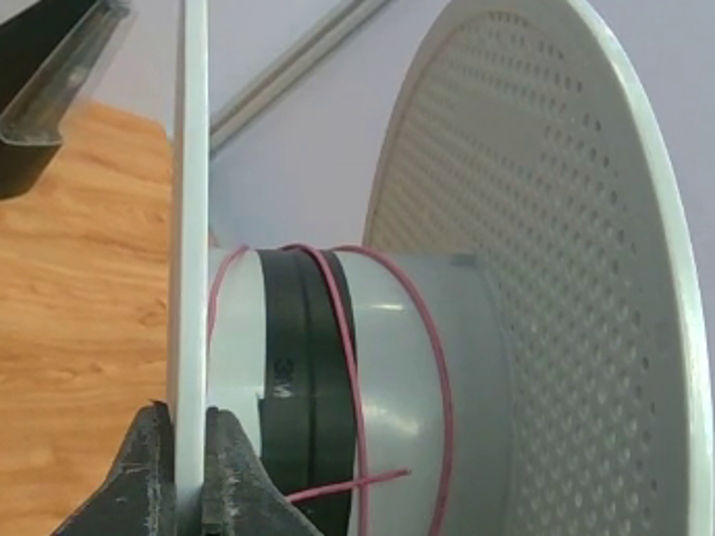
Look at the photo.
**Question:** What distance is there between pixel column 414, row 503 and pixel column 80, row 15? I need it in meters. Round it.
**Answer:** roughly 0.57 meters

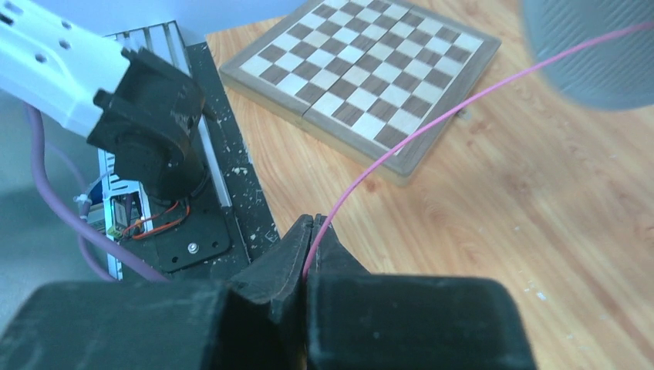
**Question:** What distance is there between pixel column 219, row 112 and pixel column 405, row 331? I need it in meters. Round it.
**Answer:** roughly 0.47 meters

